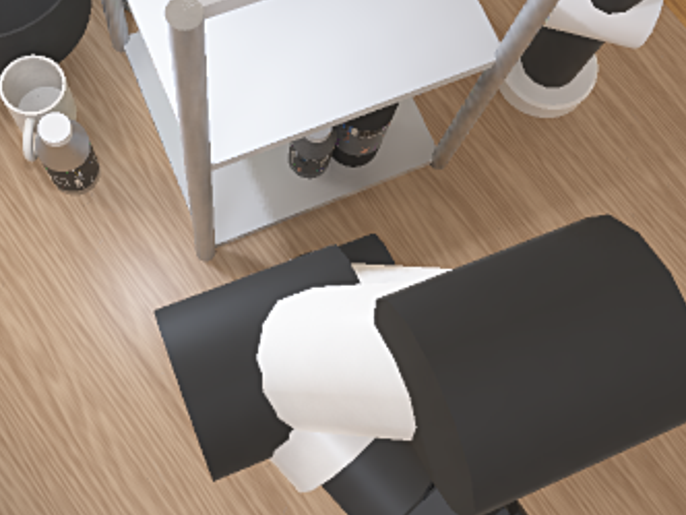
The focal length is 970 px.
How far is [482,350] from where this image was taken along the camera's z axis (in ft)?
1.364

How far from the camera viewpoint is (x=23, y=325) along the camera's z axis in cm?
101.1

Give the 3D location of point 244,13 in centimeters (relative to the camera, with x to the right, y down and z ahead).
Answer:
(-8.3, -20.5, 80.4)

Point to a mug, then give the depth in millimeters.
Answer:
[34, 94], 1061 millimeters

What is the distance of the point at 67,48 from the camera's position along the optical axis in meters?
1.063

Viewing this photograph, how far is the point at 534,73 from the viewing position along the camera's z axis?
1.086 m

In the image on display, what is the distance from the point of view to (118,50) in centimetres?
108.4

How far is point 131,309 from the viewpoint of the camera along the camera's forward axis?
1.026m

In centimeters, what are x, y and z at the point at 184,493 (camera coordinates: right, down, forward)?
(-15.7, 23.3, 99.3)

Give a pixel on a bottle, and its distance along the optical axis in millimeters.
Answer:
[67,154], 940 millimeters

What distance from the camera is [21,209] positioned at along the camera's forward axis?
40.79 inches

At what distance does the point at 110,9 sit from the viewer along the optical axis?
98.6 cm
